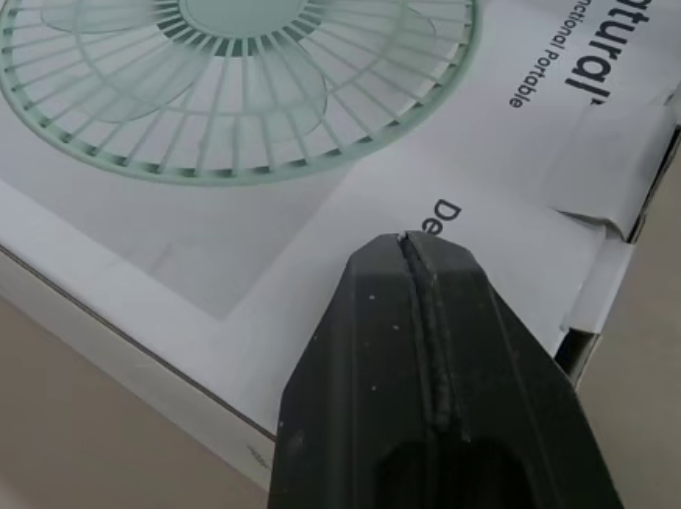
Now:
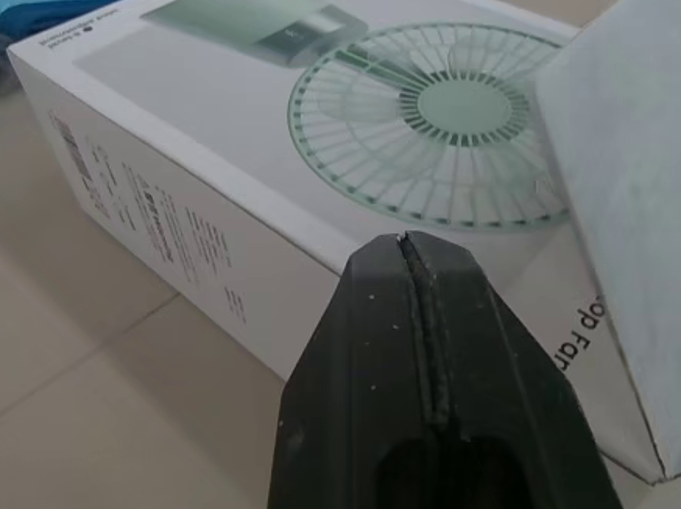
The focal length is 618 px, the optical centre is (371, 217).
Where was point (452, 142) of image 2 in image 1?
[220, 51]
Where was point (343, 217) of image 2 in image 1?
[48, 182]
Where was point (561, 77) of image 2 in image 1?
moved
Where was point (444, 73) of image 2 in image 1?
out of view
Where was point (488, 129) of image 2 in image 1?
[272, 28]
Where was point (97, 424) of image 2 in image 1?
out of view
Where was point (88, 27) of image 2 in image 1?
out of view
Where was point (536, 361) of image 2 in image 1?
on the gripper
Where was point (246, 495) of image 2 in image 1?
out of view
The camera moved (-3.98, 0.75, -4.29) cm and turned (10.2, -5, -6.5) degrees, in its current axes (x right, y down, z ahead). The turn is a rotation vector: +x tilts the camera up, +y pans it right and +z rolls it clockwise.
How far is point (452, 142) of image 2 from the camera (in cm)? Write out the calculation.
Same point in image 1: (220, 51)
Lens distortion: small
Corrected for the turn = (220, 51) rotated by (-10.2, 5, 6.5) degrees = (293, 154)
Disparity in x = 293 − 452 = -159 px
Pixels from centre = 293 − 371 = -78 px
Depth = (focal length × move right − pixels from centre × move ahead) / disparity = (618 × (-3.98) − (-78) × (-4.29)) / (-159) = (-2459.64 − 334.62) / (-159) = -2794.26 / (-159) = 17.6 cm
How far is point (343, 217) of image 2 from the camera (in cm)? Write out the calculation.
Same point in image 1: (48, 182)
Lens distortion: small
Corrected for the turn = (48, 182) rotated by (-10.2, 5, 6.5) degrees = (113, 259)
Disparity in x = 113 − 343 = -230 px
Pixels from centre = 113 − 371 = -258 px
Depth = (focal length × move right − pixels from centre × move ahead) / disparity = (618 × (-3.98) − (-258) × (-4.29)) / (-230) = (-2459.64 − 1106.82) / (-230) = -3566.46 / (-230) = 15.5 cm
